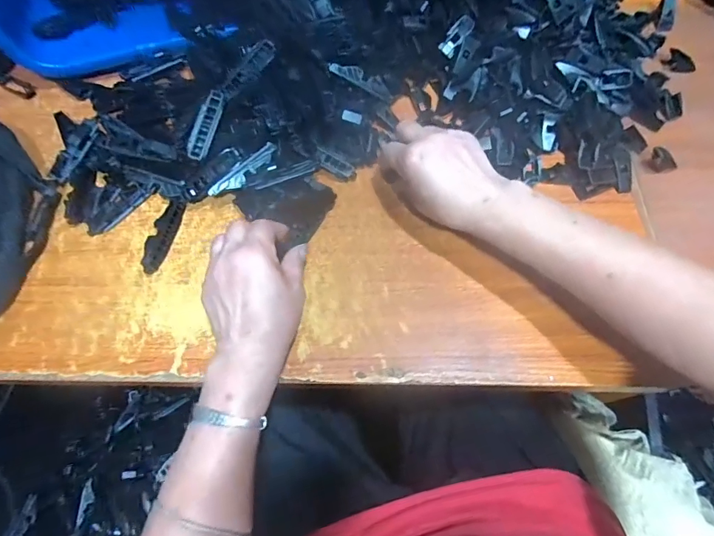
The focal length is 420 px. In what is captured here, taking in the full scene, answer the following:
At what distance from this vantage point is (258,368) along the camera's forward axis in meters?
0.314

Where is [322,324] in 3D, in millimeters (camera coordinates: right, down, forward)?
(-32, 52, 390)

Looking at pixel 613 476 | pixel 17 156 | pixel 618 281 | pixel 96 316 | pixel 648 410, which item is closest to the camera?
pixel 618 281

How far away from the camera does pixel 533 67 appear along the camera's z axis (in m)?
0.457

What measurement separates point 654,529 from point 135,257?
647mm

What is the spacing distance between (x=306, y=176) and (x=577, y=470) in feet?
1.414

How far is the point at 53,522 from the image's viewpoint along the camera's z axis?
2.382 feet

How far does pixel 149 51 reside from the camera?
50.2cm

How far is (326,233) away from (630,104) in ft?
1.205

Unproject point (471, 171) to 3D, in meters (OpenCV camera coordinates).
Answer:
(0.096, -0.081, 0.354)

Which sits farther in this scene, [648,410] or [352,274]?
[648,410]

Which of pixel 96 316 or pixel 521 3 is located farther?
pixel 521 3

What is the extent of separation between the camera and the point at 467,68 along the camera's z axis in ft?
1.544

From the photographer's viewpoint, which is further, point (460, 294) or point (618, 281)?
point (460, 294)

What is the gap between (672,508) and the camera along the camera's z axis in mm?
495

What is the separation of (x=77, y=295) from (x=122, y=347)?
3.02 inches

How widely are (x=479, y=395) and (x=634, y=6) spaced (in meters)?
0.556

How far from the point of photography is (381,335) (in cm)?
38.3

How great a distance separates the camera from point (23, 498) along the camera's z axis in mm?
695

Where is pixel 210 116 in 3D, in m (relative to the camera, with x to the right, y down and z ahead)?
(-0.151, -0.156, 0.434)

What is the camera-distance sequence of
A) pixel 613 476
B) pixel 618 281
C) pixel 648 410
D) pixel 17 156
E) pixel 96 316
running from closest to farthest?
pixel 618 281, pixel 96 316, pixel 17 156, pixel 613 476, pixel 648 410

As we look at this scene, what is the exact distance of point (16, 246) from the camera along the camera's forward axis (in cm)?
42.3

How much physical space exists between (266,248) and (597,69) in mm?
401
